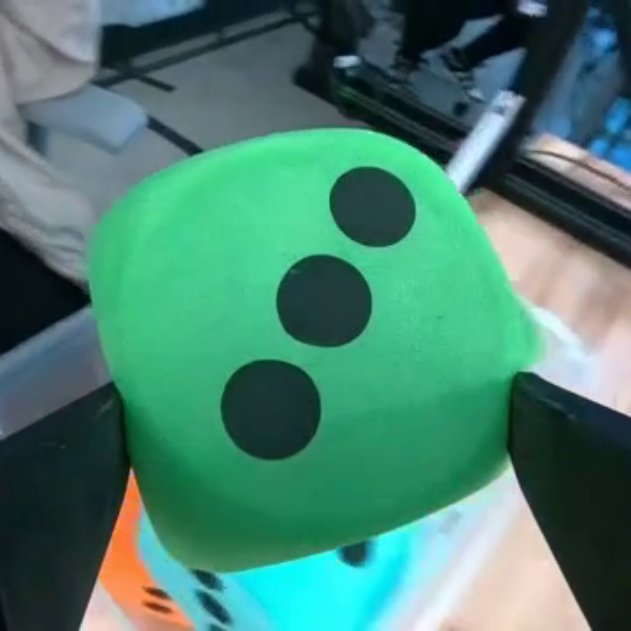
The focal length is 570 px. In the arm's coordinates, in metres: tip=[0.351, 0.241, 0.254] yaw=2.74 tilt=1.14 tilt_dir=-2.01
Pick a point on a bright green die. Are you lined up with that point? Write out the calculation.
Bright green die: at (318, 325)
Where the gripper would land, going straight down: (332, 409)
Error right in the picture ≈ -0.005 m
Error up in the picture ≈ 0.006 m
Picture right, in the arm's axes = (cos(yaw), sin(yaw)) = (cos(2.74), sin(2.74)) = (-0.920, 0.391)
Picture up, in the arm's axes = (-sin(yaw), cos(yaw)) = (-0.391, -0.920)
Move = error right × picture right + error up × picture up = -0.005 × (-0.920, 0.391) + 0.006 × (-0.391, -0.920) = (0.002, -0.007) m
Target = tip + move = (0.351, 0.241) + (0.002, -0.007) = (0.353, 0.234) m
Distance to move = √(0.002² + (-0.007)²) = 0.007 m
Lined up (within 0.02 m)? 0.007 < 0.02, so yes
